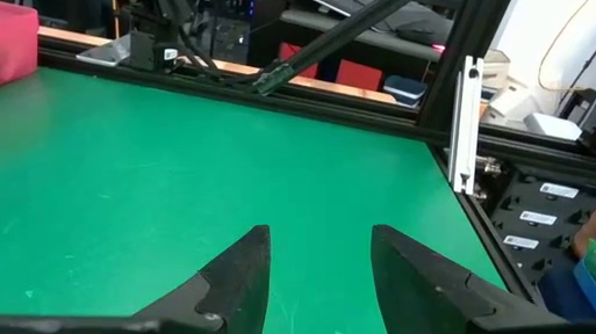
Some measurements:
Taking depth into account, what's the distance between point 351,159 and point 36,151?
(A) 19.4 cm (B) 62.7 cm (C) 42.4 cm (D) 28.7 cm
D
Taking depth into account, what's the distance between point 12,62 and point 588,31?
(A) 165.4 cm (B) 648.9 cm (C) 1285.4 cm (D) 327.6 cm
D
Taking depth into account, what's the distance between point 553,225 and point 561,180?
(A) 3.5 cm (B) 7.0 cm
B
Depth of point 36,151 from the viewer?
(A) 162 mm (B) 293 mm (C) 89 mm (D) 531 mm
B
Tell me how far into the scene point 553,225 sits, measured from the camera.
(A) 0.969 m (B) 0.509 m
B
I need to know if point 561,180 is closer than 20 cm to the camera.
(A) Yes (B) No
B
